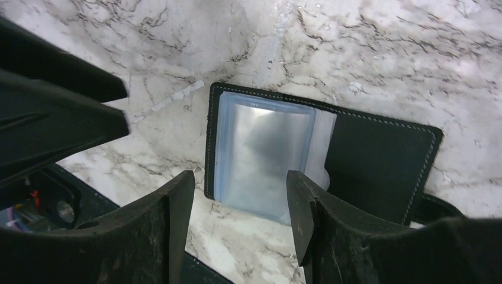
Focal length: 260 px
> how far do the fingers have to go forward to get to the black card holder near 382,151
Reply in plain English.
The approach-axis offset between the TCP and the black card holder near 382,151 is 14 millimeters.
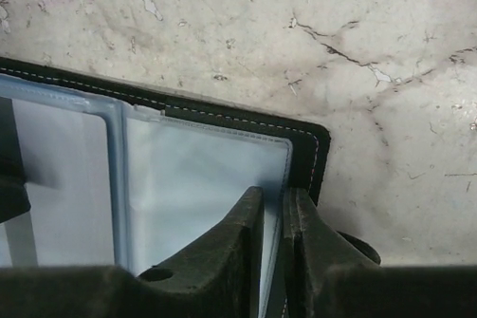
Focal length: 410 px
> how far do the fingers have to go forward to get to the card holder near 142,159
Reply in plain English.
The approach-axis offset between the TCP and the card holder near 142,159 is 13 millimeters.
